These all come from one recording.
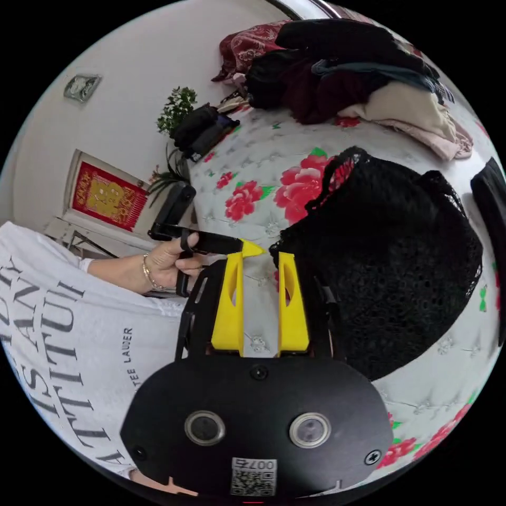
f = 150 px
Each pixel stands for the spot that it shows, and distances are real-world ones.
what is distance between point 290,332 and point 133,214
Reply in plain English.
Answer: Approximately 242.4 cm.
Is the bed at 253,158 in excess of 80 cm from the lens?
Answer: No
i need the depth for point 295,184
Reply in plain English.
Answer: I'd estimate 34.0 cm.
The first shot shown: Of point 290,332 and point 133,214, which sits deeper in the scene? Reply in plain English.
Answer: That would be point 133,214.
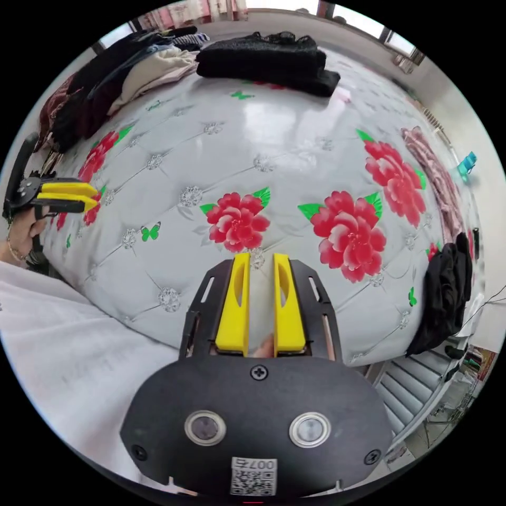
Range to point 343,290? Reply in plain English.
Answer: Somewhere near 18.3 cm.
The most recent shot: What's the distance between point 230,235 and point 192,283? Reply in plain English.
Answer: Roughly 8.3 cm in a straight line.
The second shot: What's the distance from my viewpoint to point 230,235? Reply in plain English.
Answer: Depth: 19.2 cm.
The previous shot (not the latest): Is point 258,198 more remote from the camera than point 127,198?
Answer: No
